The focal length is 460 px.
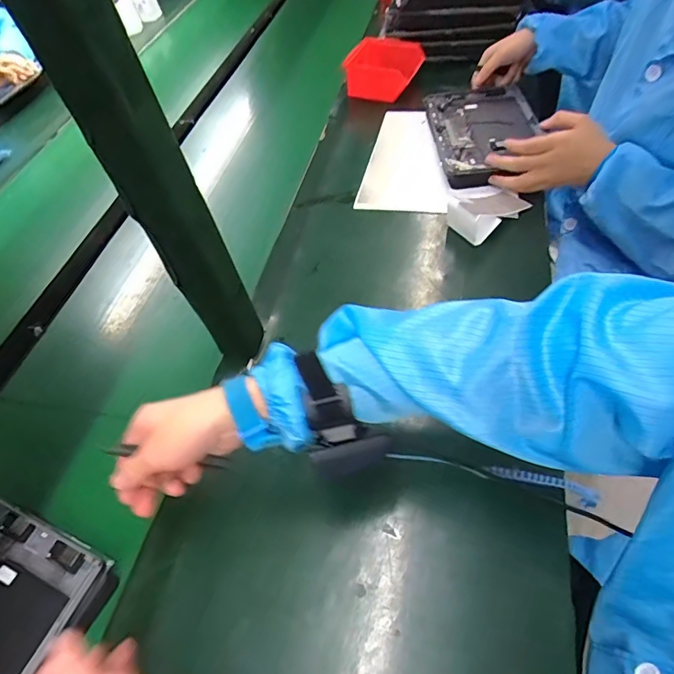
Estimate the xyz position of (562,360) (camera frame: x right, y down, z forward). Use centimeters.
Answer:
(15.4, 1.6, 31.3)

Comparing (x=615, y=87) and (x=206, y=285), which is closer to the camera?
(x=206, y=285)

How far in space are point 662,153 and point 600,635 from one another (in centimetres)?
60.8

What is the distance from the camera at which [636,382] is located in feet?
0.870

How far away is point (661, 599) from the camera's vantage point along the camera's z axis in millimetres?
316

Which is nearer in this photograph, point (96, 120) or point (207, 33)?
point (96, 120)

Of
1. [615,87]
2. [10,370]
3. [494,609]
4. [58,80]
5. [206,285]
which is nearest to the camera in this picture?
[58,80]

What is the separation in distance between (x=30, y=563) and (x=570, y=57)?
3.749ft

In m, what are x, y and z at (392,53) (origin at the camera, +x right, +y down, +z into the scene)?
(0.118, -0.596, 0.962)

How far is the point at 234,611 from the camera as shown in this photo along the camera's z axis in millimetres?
409

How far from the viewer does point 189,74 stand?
1.431m

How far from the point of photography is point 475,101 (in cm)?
85.2

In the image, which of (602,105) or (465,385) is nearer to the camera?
(465,385)

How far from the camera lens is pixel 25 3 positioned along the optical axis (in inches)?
10.71

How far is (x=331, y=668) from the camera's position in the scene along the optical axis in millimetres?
375

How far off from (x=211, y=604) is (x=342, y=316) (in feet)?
0.936

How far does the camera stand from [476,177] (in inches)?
28.62

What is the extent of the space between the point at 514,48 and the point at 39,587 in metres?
1.075

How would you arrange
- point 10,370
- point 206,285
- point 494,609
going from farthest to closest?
point 10,370, point 206,285, point 494,609

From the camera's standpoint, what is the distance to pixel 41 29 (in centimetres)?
28.3

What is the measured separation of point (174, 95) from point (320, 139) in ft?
3.007

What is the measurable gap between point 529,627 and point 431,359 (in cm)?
24.1

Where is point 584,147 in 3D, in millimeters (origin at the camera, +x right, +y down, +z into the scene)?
(365, -280, 675)
